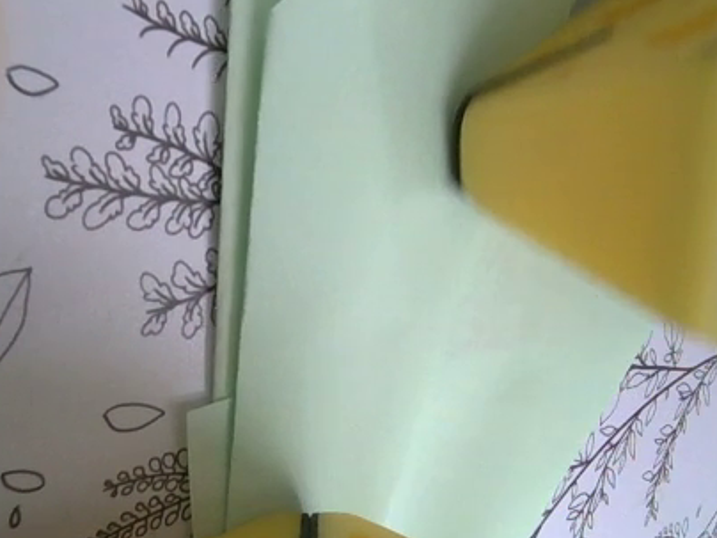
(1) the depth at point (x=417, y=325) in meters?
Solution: 0.104 m.
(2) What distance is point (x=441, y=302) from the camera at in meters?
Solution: 0.106 m.
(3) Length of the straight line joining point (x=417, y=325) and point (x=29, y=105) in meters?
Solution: 0.061 m.
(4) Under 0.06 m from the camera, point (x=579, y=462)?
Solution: No.
